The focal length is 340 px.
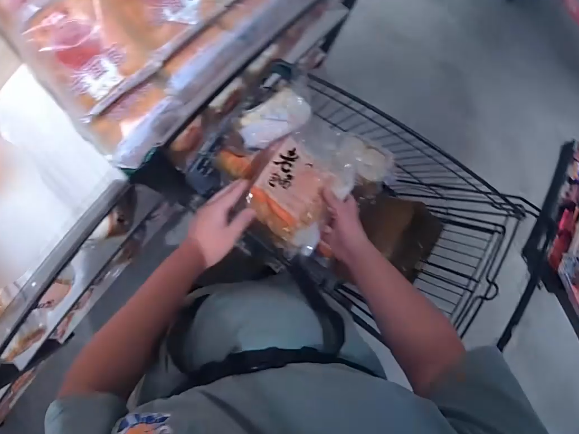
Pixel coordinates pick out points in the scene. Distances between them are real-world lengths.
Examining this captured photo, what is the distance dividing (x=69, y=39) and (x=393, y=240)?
846 mm

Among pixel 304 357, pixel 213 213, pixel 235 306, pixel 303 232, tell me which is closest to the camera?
pixel 304 357

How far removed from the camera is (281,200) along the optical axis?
2.160ft

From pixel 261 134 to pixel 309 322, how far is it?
0.442 m

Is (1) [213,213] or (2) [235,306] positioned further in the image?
(1) [213,213]

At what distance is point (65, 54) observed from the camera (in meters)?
0.342

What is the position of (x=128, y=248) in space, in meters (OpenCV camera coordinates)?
(-0.550, 0.113, 1.085)

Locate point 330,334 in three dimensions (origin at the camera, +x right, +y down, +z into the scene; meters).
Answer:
(0.053, 0.144, 0.405)

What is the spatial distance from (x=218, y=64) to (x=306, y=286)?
414 mm

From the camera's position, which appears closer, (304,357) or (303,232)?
(304,357)

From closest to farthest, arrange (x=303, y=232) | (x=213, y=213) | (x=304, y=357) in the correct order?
(x=304, y=357) → (x=213, y=213) → (x=303, y=232)

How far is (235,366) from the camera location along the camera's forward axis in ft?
1.097

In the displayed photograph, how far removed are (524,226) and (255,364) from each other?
2.037 metres

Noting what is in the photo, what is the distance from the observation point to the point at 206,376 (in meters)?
0.334

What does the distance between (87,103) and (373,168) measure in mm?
646

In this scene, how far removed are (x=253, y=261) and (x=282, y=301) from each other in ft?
3.621

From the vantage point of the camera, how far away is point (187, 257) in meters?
0.468

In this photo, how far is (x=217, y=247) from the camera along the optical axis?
49.0cm

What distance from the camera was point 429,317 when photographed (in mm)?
433

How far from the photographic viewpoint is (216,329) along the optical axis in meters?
0.393

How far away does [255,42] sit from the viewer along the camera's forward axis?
2.034 ft

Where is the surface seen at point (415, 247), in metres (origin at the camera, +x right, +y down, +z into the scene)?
(0.336, 0.082, 0.869)
